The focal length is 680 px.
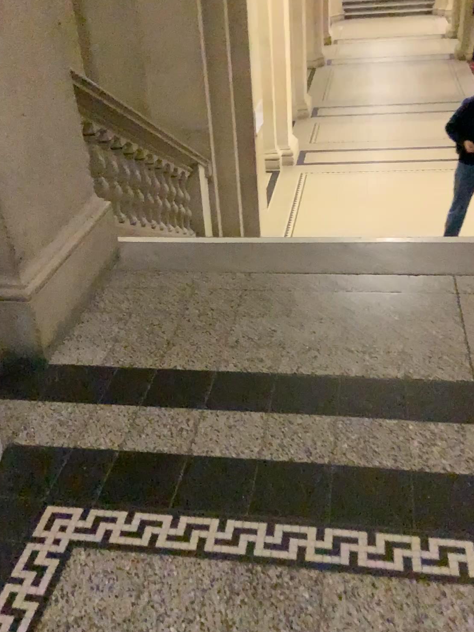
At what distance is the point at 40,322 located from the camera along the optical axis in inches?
93.1

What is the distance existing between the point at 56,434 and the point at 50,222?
32.3 inches

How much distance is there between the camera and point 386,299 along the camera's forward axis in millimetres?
2532

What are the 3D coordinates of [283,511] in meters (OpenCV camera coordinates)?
(0.12, 0.49, 1.68)

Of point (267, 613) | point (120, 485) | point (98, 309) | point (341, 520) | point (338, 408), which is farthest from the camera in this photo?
point (98, 309)

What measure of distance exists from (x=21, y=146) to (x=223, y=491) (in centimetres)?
129

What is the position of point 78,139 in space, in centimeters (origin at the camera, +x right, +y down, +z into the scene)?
(-62, -69, 268)

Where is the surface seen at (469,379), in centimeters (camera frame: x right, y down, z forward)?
(71, 19, 206)

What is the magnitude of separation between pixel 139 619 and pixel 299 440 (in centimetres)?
66

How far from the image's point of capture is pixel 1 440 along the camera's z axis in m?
2.00

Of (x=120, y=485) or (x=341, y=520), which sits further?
(x=120, y=485)

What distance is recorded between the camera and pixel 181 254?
119 inches

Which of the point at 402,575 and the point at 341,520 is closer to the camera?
the point at 402,575

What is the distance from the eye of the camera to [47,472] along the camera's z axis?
6.11 feet

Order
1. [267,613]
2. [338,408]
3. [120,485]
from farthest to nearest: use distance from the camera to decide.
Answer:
[338,408] > [120,485] > [267,613]

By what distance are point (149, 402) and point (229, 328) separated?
0.47 meters

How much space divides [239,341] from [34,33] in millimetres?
1235

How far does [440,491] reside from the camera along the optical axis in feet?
5.57

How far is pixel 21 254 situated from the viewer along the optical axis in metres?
2.24

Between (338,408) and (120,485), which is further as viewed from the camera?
(338,408)

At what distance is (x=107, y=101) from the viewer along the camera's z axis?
382 centimetres

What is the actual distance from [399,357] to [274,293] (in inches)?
24.3

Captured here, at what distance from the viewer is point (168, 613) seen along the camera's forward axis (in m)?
1.45
